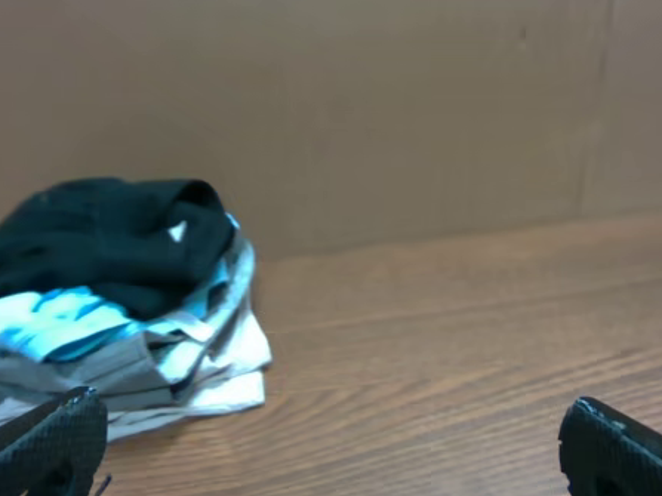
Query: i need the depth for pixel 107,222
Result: 42.1 cm, roughly.
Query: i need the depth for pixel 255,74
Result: 51.1 cm, roughly.
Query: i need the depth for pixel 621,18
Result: 52.2 cm, roughly.
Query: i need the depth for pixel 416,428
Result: 36.4 cm, roughly.
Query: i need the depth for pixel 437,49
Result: 51.8 cm, roughly.
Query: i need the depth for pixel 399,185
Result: 59.5 cm, roughly.
